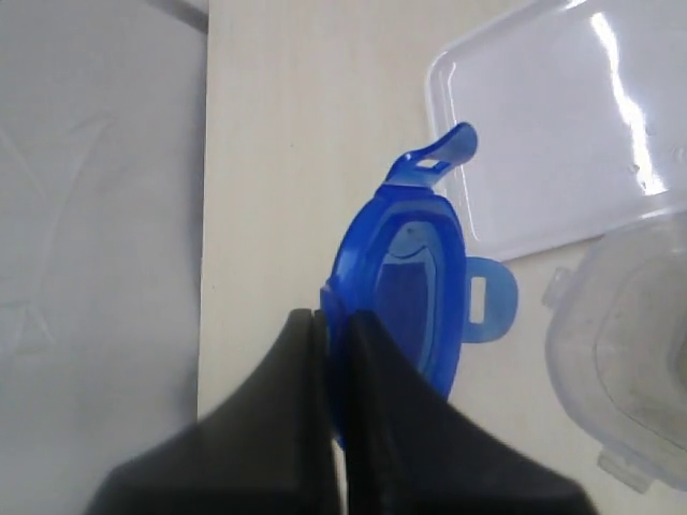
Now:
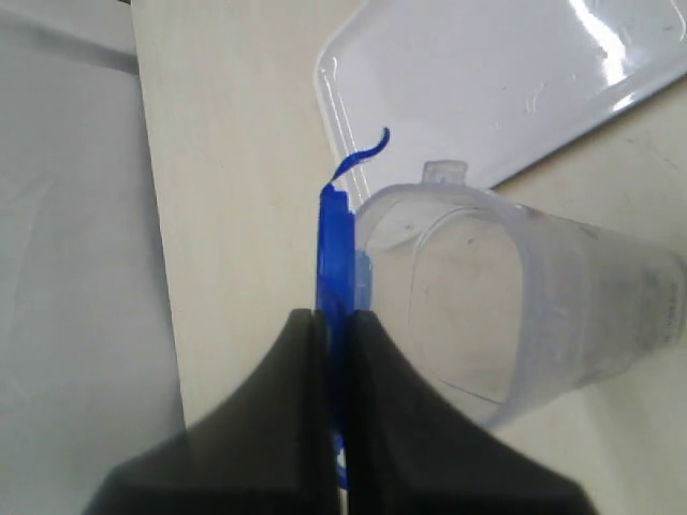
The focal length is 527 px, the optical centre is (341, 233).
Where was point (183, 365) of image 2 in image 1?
[207, 339]
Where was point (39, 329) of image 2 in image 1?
[72, 274]
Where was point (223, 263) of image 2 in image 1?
[277, 244]
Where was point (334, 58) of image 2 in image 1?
[453, 62]
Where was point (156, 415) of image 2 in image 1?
[171, 385]
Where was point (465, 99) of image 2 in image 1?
[608, 133]
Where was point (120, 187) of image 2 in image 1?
[172, 144]
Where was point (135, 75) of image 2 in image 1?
[204, 34]
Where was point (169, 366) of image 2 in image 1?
[190, 337]
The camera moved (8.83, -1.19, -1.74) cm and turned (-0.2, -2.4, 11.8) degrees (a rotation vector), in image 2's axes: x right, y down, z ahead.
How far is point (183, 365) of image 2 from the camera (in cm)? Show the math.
Match in image 1: (207, 339)
Lens distortion: small
Without the rotation = (207, 339) rotated by (0.2, 2.4, -11.8) degrees = (254, 359)
Parallax in x = 254 − 183 = 71 px
Pixels from centre = 254 − 341 = -87 px
Depth = (focal length × move right − pixels from centre × move ahead) ÷ parallax = (527 × 8.83 − (-87) × (-1.74)) ÷ 71 = (4653.41 − 151.38) ÷ 71 = 4502.03 ÷ 71 = 63.4 cm
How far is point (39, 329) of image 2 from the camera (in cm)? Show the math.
Match in image 1: (72, 274)
Lens distortion: small
Without the rotation = (72, 274) rotated by (0.2, 2.4, -11.8) degrees = (113, 322)
Parallax in x = 113 − 39 = 74 px
Pixels from centre = 113 − 341 = -228 px
Depth = (focal length × move right − pixels from centre × move ahead) ÷ parallax = (527 × 8.83 − (-228) × (-1.74)) ÷ 74 = (4653.41 − 396.72) ÷ 74 = 4256.69 ÷ 74 = 57.5 cm
